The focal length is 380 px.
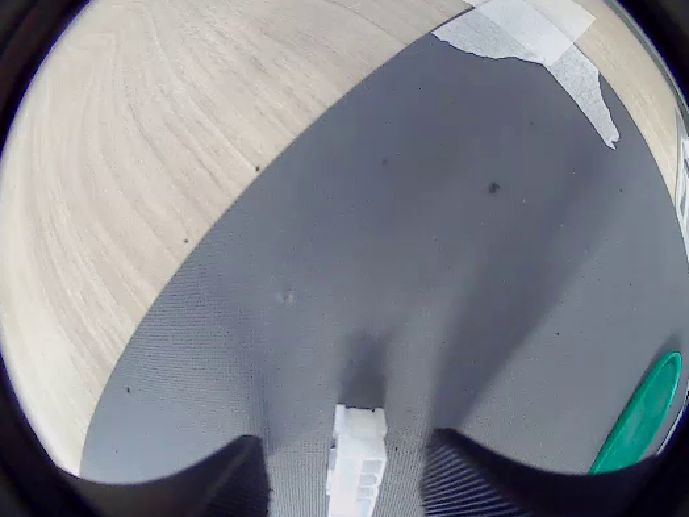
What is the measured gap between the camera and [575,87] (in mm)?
80

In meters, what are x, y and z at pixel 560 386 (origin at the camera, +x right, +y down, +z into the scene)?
(0.062, 0.038, 0.082)

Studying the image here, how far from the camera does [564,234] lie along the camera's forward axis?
82 millimetres

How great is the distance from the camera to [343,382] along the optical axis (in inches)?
3.30

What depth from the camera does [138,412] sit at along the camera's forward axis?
0.282ft

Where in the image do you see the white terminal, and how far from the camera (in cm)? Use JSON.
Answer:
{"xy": [356, 463], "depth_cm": 6.2}

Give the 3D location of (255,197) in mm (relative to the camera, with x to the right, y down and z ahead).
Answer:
(-21, -14, 84)

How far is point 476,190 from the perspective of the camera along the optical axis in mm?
82

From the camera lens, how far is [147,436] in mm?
86

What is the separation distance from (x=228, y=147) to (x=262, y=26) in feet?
0.132

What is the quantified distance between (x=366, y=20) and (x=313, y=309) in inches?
3.12

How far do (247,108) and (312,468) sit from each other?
96mm

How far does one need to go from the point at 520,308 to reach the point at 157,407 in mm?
105

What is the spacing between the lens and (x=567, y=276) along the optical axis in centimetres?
8.2

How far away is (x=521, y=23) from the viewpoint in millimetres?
80
